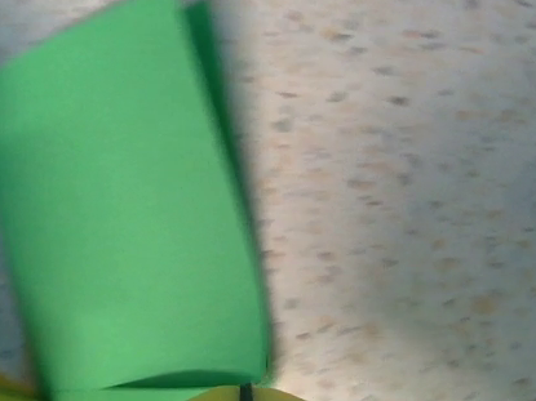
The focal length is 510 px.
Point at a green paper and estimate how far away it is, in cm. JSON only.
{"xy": [132, 255], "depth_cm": 14.4}
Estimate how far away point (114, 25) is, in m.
0.13
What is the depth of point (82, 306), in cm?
15.6
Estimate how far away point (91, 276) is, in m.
0.15
